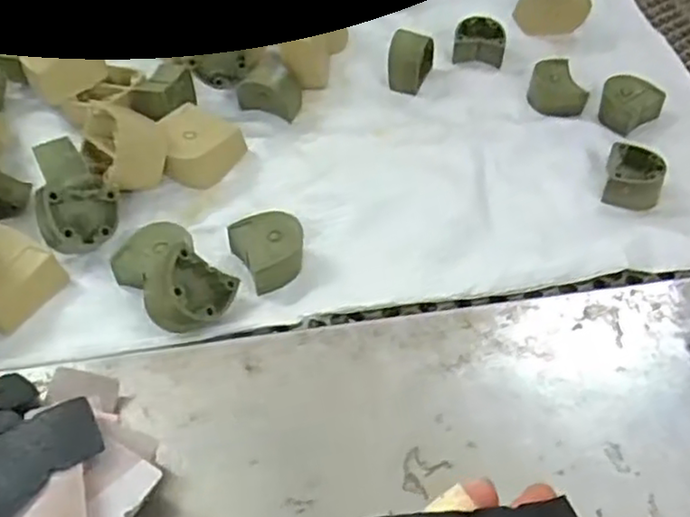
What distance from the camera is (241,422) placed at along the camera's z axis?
355mm

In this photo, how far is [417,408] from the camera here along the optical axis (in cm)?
36.2

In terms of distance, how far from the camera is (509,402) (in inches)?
14.46

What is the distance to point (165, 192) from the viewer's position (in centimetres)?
49.3

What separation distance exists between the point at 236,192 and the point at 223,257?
5.6cm

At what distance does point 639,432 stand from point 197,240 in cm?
29.4

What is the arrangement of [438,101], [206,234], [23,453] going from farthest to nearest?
[438,101] → [206,234] → [23,453]

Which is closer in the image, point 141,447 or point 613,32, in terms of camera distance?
point 141,447

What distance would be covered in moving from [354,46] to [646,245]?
302 mm

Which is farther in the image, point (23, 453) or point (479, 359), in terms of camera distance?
point (479, 359)

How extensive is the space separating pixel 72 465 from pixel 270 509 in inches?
3.54

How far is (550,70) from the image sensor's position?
551mm

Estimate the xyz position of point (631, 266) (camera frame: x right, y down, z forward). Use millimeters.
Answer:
(189, 5, 440)

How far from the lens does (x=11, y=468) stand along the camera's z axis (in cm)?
30.3

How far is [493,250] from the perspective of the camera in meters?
0.450

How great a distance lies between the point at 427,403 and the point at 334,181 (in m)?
0.185

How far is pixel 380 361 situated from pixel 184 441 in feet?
0.362

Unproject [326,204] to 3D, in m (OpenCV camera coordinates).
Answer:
(-0.012, -0.037, 0.470)

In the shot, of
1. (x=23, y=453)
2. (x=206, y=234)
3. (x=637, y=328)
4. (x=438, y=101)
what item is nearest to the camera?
(x=23, y=453)

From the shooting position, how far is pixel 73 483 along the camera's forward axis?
0.300m

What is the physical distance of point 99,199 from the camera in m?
0.443

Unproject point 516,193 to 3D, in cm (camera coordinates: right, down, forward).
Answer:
(12.4, -4.7, 48.6)

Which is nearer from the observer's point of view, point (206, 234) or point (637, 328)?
point (637, 328)
